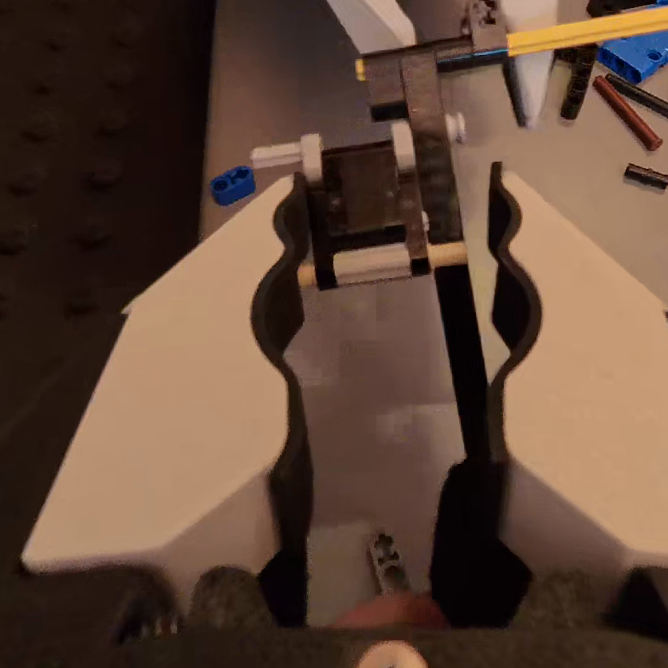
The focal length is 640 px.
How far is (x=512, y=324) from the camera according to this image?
10.6 centimetres

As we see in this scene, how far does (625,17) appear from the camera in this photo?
12.4 centimetres

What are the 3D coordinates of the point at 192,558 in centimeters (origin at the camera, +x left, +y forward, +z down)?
(1.3, 7.0, 2.1)

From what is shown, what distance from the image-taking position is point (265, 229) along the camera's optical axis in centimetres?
11.0

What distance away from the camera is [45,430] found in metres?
0.081

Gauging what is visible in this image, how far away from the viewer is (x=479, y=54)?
0.129 metres

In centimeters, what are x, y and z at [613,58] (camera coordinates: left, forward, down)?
(-11.7, 23.9, -11.4)

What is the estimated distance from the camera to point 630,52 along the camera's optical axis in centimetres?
23.7

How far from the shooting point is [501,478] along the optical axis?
0.251 ft

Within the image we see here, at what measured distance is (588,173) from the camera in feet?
0.735

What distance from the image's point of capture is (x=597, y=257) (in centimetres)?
9.9
